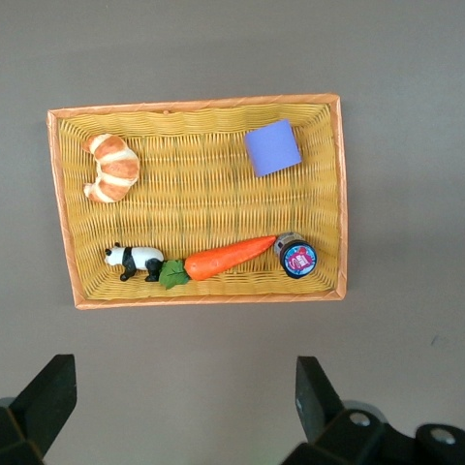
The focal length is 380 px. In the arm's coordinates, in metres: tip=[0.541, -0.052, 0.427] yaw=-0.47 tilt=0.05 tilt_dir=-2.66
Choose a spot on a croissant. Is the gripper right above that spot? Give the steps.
Croissant: pixel (116, 160)
Spot straight below the gripper: (211, 240)
Error right in the picture ≈ -0.129 m
Error up in the picture ≈ 0.122 m
Picture right, in the arm's axes = (cos(yaw), sin(yaw)) = (cos(-0.47), sin(-0.47)) = (0.892, -0.453)
Picture up, in the arm's axes = (-sin(yaw), cos(yaw)) = (0.453, 0.892)
Move = error right · picture right + error up · picture up = -0.129 · (0.892, -0.453) + 0.122 · (0.453, 0.892) = (-0.060, 0.167) m
Target = tip + move = (0.541, -0.052) + (-0.060, 0.167) = (0.481, 0.115) m
Distance to move = √((-0.060)² + 0.167²) = 0.177 m
Lined up (within 0.02 m)? 0.177 ≥ 0.02, so no
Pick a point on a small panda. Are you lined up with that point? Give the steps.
Small panda: pixel (136, 259)
Spot straight below the gripper: (211, 240)
Error right in the picture ≈ -0.113 m
Error up in the picture ≈ -0.023 m
Picture right, in the arm's axes = (cos(yaw), sin(yaw)) = (cos(-0.47), sin(-0.47)) = (0.892, -0.453)
Picture up, in the arm's axes = (-sin(yaw), cos(yaw)) = (0.453, 0.892)
Move = error right · picture right + error up · picture up = -0.113 · (0.892, -0.453) + (-0.023) · (0.453, 0.892) = (-0.111, 0.031) m
Target = tip + move = (0.541, -0.052) + (-0.111, 0.031) = (0.430, -0.021) m
Distance to move = √((-0.111)² + 0.031²) = 0.115 m
Lined up (within 0.02 m)? 0.115 ≥ 0.02, so no
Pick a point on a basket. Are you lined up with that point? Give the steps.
Basket: pixel (199, 199)
Spot straight below the gripper: (211, 240)
Error right in the picture ≈ -0.018 m
Error up in the picture ≈ 0.065 m
Picture right, in the arm's axes = (cos(yaw), sin(yaw)) = (cos(-0.47), sin(-0.47)) = (0.892, -0.453)
Picture up, in the arm's axes = (-sin(yaw), cos(yaw)) = (0.453, 0.892)
Move = error right · picture right + error up · picture up = -0.018 · (0.892, -0.453) + 0.065 · (0.453, 0.892) = (0.013, 0.066) m
Target = tip + move = (0.541, -0.052) + (0.013, 0.066) = (0.554, 0.014) m
Distance to move = √(0.013² + 0.066²) = 0.067 m
Lined up (within 0.02 m)? 0.067 ≥ 0.02, so no
